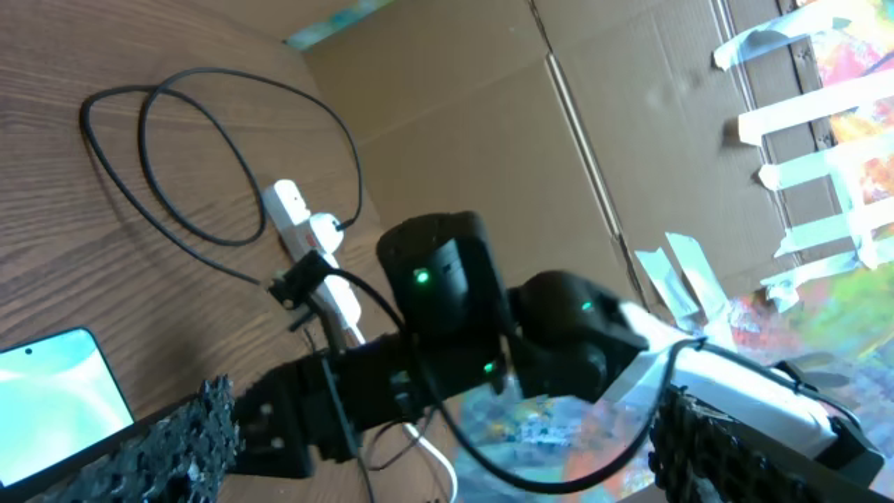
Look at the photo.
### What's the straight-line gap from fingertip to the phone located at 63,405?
27.6 cm

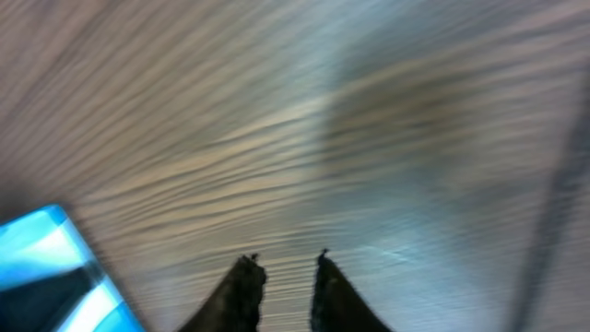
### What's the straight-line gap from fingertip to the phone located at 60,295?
22.6 cm

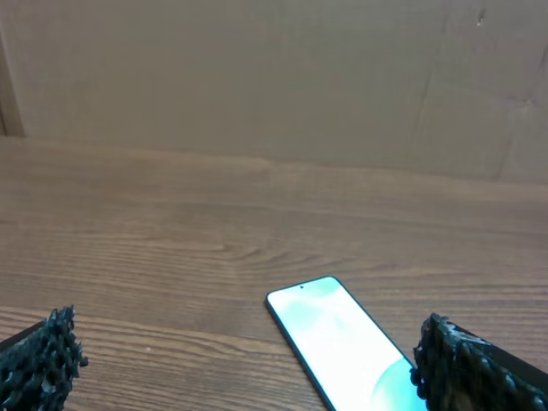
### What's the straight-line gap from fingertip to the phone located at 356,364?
21.5 cm

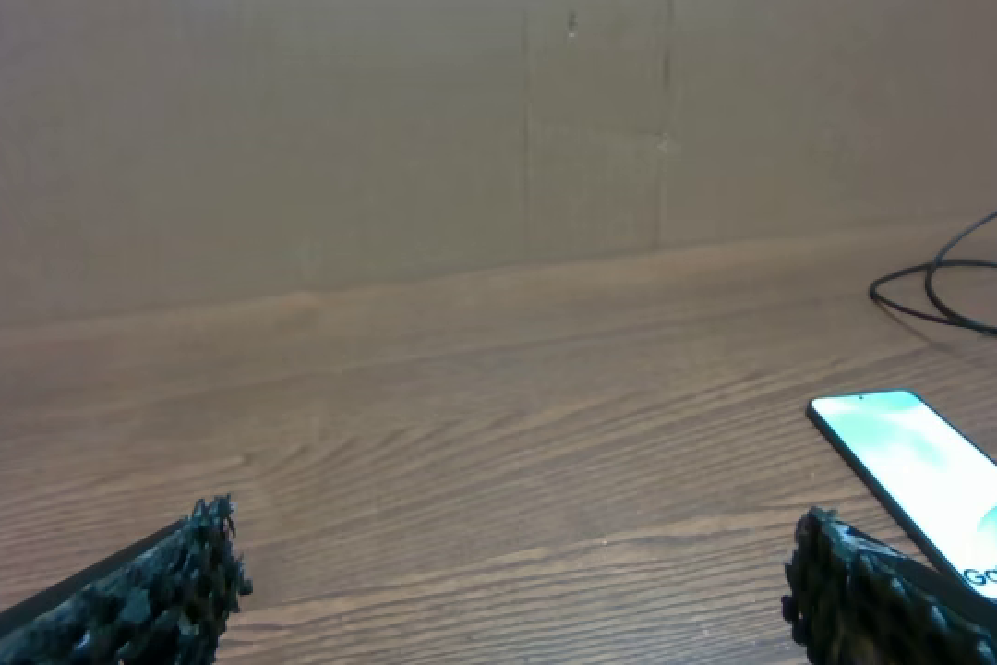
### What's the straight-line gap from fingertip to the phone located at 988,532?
32.1 cm

